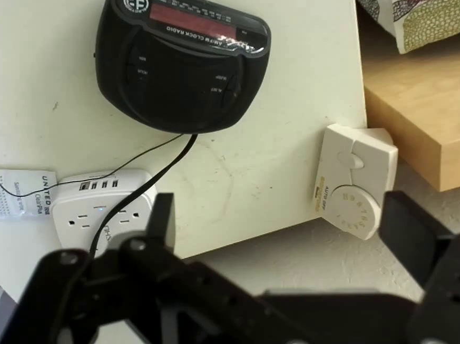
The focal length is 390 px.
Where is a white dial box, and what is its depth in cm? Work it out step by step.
Pixel: (355, 183)
Opposite edges: (316, 173), (392, 187)
Size in the image = sqrt((392 - 316)^2 + (187 - 173)^2) = 77 px
Real size ≈ 7.6 cm
Distance from the camera = focal length * real size / size in the image = 390 * 7.6 / 77 = 38.5 cm
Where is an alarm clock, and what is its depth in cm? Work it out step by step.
Pixel: (183, 62)
Opposite edges: (96, 38), (259, 89)
Size in the image = sqrt((259 - 96)^2 + (89 - 38)^2) = 171 px
Real size ≈ 13.5 cm
Distance from the camera = focal length * real size / size in the image = 390 * 13.5 / 171 = 30.8 cm
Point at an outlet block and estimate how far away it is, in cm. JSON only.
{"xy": [80, 204], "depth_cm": 36.1}
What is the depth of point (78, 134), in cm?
37.1
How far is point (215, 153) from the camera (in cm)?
39.8
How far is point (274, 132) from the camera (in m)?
0.391
